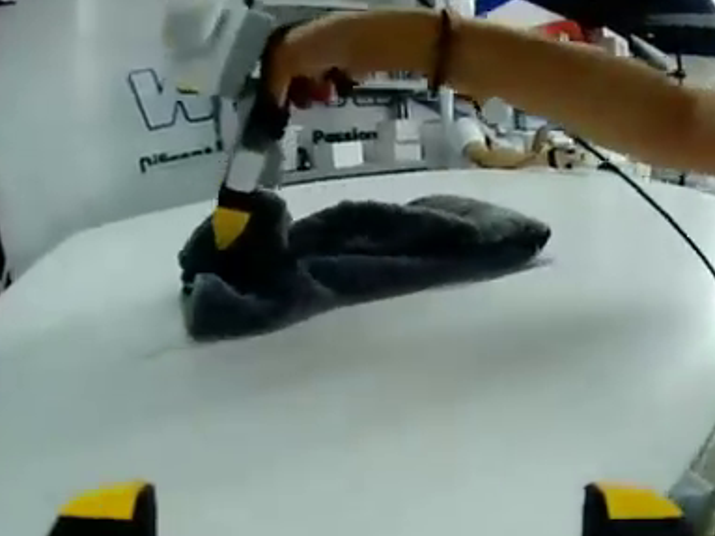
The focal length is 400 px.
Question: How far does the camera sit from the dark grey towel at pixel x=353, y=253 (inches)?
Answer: roughly 12.4 in

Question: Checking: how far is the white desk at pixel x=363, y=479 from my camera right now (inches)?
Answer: roughly 5.6 in

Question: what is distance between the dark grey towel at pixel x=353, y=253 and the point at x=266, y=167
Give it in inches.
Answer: roughly 3.8 in

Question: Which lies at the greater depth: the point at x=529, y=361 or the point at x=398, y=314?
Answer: the point at x=398, y=314

